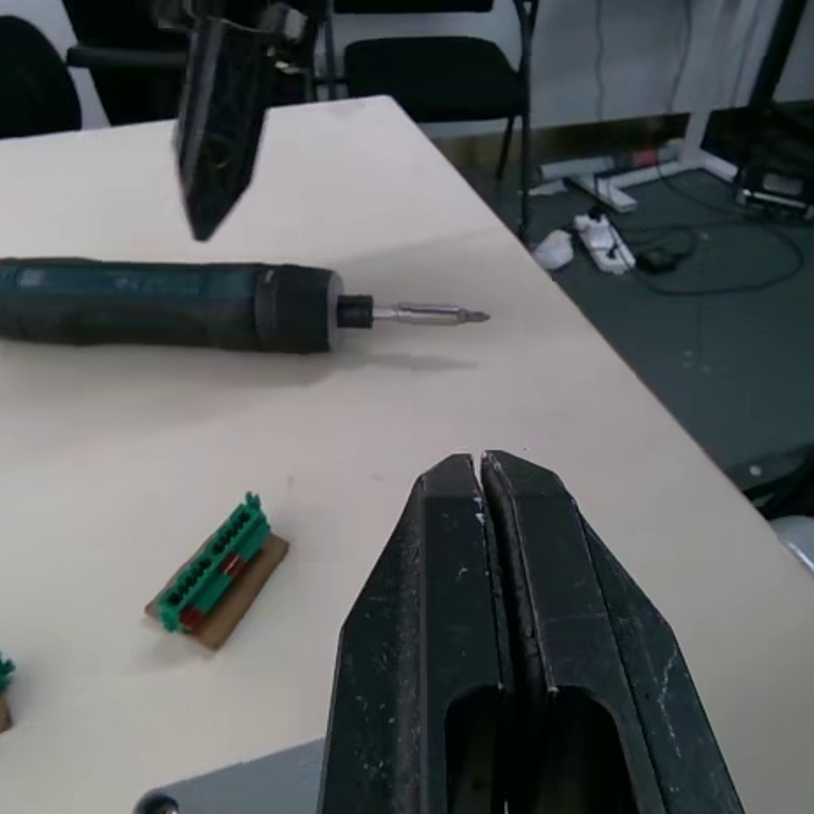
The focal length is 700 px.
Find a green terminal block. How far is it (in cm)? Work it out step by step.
Location: (197, 588)
Edge pixels: (166, 628), (261, 509)
Apparent span = sqrt((261 - 166)**2 + (628 - 509)**2) = 152 px
Actual span ~ 4.7 cm
Distance = focal length * actual span / apparent span = 700 * 4.7 / 152 = 21.6 cm
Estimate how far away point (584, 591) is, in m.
0.067
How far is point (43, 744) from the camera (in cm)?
19.3
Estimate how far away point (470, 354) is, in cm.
32.0
